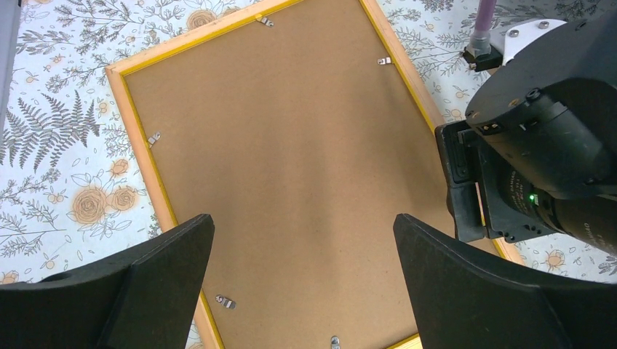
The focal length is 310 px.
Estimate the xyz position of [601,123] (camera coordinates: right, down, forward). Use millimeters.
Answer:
(117, -22, 124)

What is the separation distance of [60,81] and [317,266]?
397 mm

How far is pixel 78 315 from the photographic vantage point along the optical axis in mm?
61

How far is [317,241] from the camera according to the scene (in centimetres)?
34.8

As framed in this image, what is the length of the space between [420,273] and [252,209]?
26.4cm

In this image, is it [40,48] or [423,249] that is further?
[40,48]

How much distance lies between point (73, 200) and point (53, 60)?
7.41 inches

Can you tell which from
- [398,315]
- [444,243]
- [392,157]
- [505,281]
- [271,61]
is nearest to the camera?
[505,281]

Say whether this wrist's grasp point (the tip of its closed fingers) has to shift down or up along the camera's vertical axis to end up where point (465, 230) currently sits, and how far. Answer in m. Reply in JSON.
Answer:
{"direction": "down", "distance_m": 0.024}

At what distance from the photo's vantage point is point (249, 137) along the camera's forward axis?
0.372 metres

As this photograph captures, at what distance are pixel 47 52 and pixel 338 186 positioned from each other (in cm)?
41.3

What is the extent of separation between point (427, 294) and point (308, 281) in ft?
0.807

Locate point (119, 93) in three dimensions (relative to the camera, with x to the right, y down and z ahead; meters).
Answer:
(-0.236, -0.105, 0.384)

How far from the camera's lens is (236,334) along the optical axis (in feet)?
1.094

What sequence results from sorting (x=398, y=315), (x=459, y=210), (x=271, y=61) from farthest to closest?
(x=271, y=61) → (x=398, y=315) → (x=459, y=210)

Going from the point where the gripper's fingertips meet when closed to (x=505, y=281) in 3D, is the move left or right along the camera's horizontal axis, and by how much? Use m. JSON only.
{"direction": "right", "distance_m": 0.045}

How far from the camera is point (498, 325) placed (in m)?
0.069

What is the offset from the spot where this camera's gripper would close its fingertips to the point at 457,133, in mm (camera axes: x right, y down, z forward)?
(114, -53, 87)

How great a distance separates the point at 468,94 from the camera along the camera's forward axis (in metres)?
0.373

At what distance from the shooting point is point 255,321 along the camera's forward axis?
1.099ft

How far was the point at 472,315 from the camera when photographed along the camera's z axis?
0.080 m

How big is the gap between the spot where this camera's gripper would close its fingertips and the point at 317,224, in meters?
0.205

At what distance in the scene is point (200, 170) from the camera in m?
0.366

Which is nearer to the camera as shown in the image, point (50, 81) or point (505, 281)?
point (505, 281)

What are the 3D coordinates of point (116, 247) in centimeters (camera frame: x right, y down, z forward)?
(-22.2, 8.0, 35.4)

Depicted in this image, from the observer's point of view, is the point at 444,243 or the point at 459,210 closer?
the point at 444,243

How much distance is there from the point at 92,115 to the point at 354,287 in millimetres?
376
